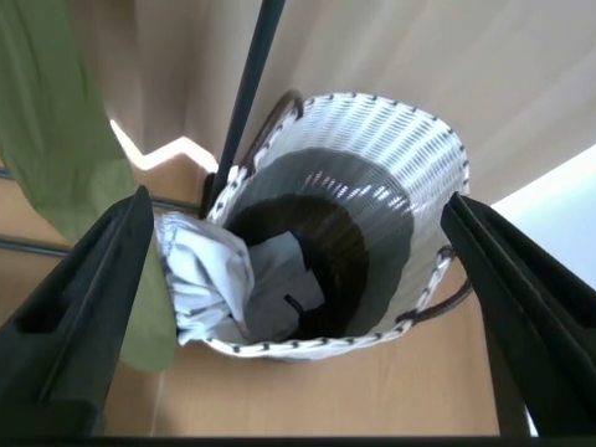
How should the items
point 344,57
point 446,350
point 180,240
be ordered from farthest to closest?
point 446,350, point 344,57, point 180,240

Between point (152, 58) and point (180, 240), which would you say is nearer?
point (180, 240)

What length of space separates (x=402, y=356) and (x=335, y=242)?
313 mm

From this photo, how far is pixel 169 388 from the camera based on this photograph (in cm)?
78.6

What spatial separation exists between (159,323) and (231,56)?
531 millimetres

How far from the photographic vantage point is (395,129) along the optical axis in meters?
0.731

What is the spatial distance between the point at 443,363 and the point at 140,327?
0.800 m

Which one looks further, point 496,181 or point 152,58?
point 496,181

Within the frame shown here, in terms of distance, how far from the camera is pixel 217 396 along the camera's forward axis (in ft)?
2.647

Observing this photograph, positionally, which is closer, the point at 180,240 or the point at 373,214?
the point at 180,240

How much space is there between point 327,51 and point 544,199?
615 millimetres

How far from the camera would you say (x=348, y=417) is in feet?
2.860

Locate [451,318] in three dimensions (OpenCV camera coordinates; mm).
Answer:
(387, 240, 1048)

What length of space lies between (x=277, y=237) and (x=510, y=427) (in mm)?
688

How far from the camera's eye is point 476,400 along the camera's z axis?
3.216 ft

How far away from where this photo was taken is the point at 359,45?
672 mm

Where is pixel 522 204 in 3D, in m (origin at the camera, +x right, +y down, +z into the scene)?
(0.532, -0.046, 0.992)

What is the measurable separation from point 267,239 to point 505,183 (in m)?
0.603

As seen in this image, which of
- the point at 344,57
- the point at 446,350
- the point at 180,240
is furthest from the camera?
the point at 446,350

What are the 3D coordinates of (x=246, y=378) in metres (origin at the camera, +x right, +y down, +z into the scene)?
(-0.107, 0.322, 0.837)

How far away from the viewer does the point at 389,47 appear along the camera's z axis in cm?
67.8

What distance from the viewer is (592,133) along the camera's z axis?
83.4cm

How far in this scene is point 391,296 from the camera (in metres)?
0.683
